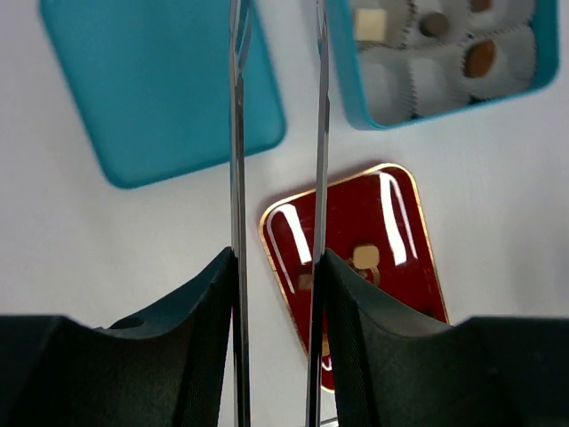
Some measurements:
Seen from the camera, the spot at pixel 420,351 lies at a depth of 46 mm.
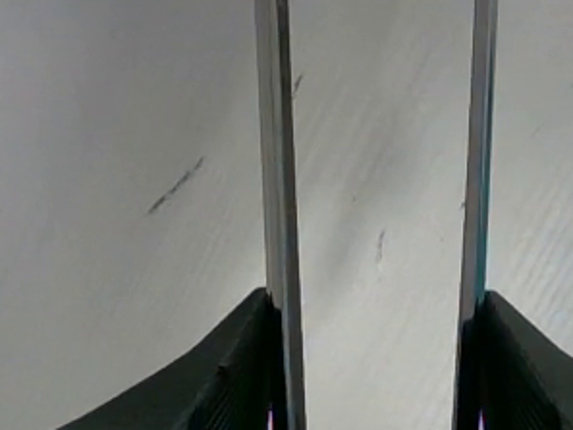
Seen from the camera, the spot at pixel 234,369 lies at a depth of 109 mm.
